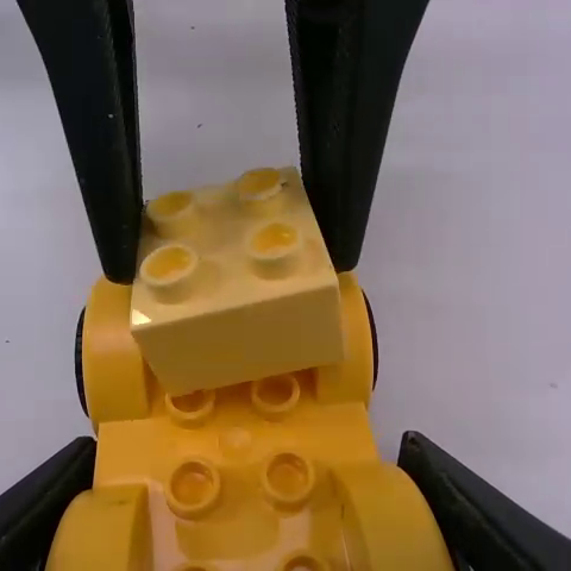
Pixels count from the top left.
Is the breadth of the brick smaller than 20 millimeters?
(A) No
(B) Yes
(A) No
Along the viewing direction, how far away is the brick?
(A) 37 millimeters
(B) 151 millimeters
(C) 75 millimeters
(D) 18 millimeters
(C) 75 millimeters
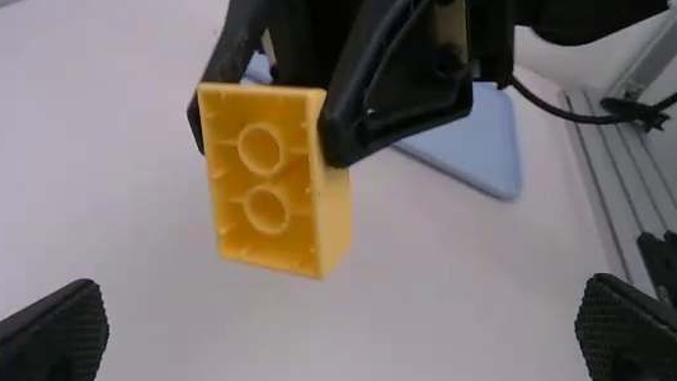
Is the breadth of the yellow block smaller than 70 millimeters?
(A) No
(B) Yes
(B) Yes
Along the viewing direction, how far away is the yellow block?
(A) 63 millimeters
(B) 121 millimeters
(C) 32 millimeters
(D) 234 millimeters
(B) 121 millimeters
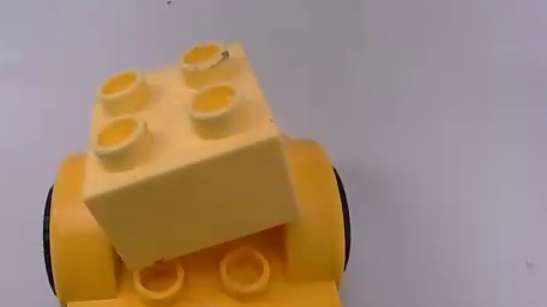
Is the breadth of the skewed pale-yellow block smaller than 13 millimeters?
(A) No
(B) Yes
(A) No
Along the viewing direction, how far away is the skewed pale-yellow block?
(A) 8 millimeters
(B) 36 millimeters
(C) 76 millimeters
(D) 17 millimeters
(C) 76 millimeters
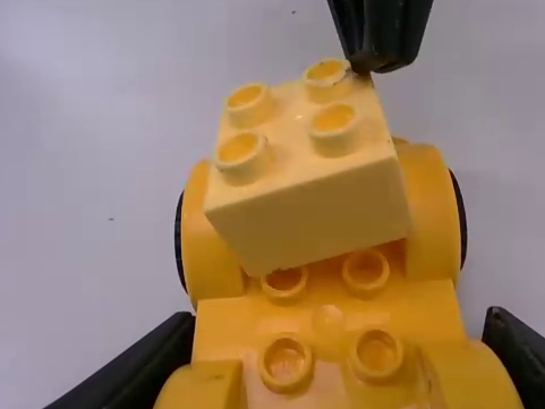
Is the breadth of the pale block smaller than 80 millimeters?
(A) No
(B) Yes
(B) Yes
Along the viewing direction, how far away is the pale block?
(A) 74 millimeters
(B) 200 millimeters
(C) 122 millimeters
(A) 74 millimeters
